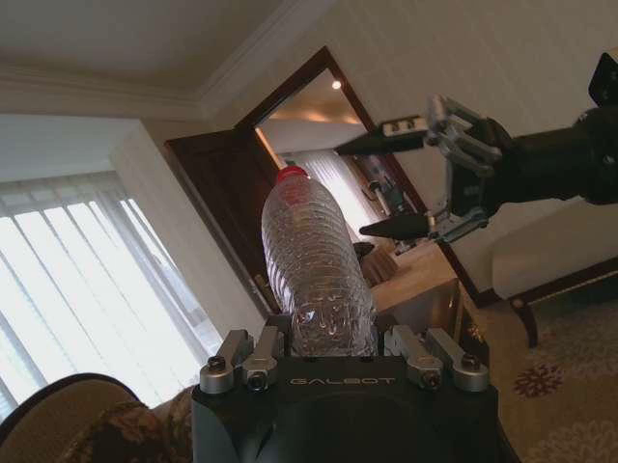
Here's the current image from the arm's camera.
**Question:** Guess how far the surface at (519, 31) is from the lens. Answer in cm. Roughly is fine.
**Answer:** Looks like 198 cm.

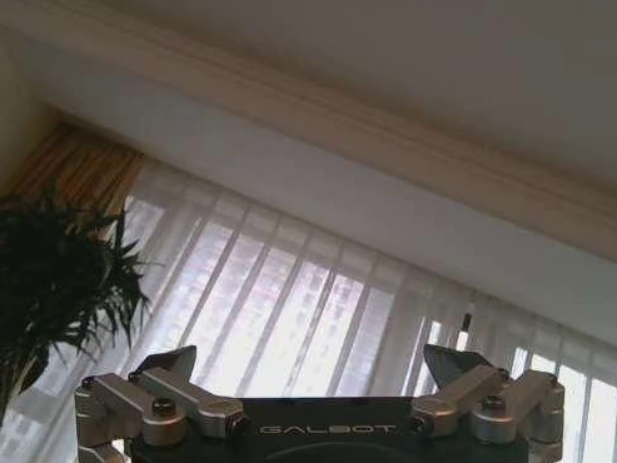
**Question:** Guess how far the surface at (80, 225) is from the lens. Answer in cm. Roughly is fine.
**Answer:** Looks like 176 cm.

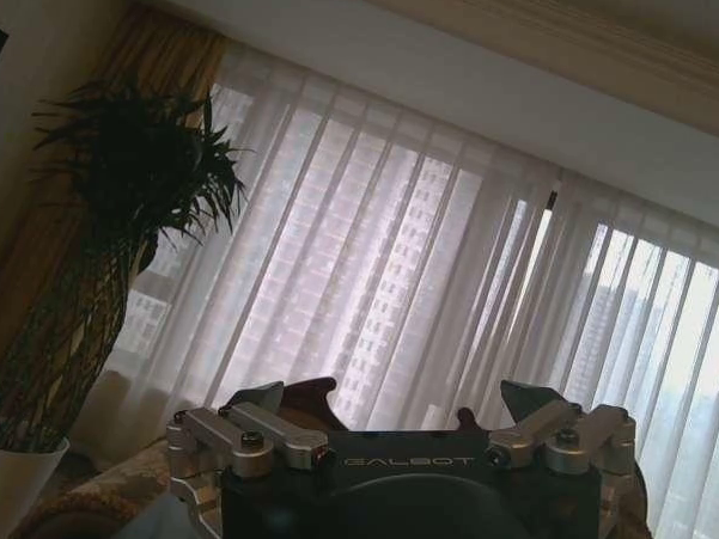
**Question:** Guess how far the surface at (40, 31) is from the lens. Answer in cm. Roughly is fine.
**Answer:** Looks like 205 cm.

